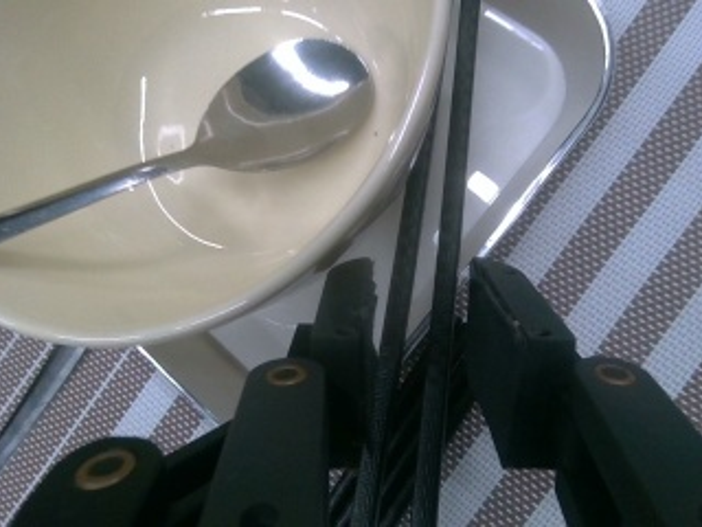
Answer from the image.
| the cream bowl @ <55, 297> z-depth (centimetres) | 9.9 |
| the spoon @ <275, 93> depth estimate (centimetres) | 12.2 |
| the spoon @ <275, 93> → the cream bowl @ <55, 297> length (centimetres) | 6.8 |
